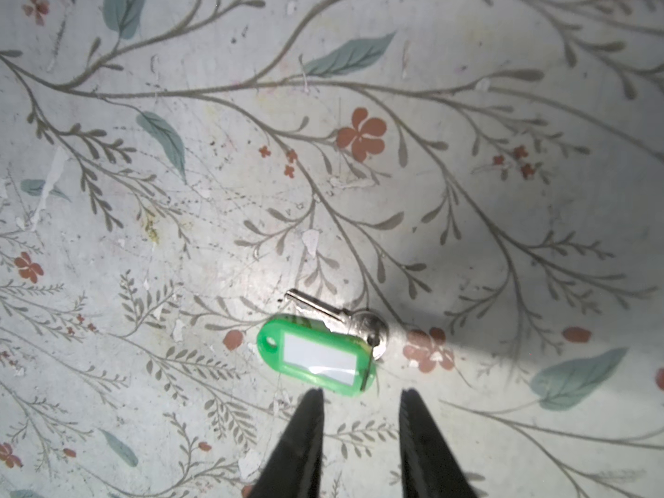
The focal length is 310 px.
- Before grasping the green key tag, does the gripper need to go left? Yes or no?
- yes
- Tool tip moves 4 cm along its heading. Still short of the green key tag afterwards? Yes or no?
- no
